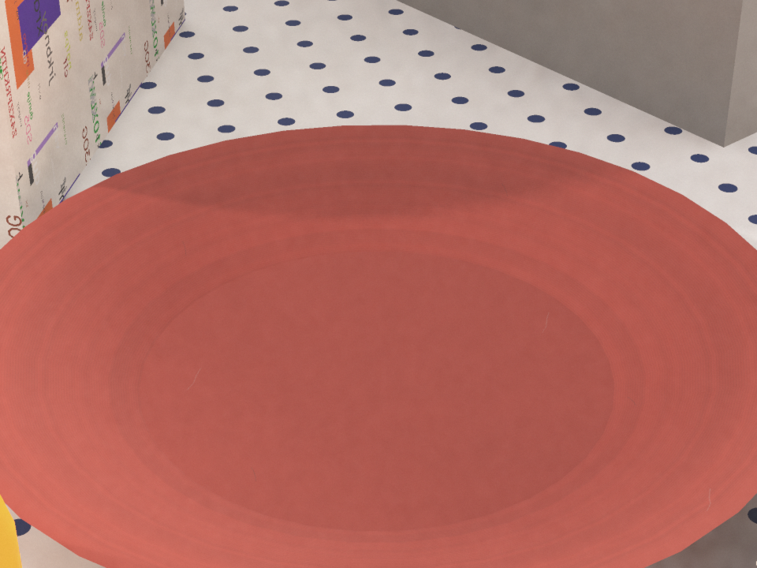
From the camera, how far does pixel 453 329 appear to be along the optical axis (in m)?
0.362

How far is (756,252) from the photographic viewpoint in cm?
36.1

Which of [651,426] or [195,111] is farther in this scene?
[195,111]

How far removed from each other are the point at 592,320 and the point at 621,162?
9.0 cm

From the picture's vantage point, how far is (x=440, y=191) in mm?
401

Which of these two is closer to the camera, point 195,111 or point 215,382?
point 215,382

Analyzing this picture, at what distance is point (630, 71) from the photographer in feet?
1.528

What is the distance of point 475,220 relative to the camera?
0.394 metres

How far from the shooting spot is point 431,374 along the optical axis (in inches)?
13.65

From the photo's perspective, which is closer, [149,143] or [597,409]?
[597,409]

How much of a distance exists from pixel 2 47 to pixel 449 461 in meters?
0.148

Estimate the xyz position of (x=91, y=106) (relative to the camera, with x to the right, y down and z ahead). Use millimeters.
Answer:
(-81, -50, 437)

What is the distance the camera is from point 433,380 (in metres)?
0.345

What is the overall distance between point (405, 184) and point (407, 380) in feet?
0.248

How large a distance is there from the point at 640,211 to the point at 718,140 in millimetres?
77

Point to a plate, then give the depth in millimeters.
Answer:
[378,359], 352 millimeters

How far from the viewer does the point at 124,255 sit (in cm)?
37.5

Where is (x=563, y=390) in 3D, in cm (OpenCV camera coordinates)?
(4.1, 2.3, 34.2)
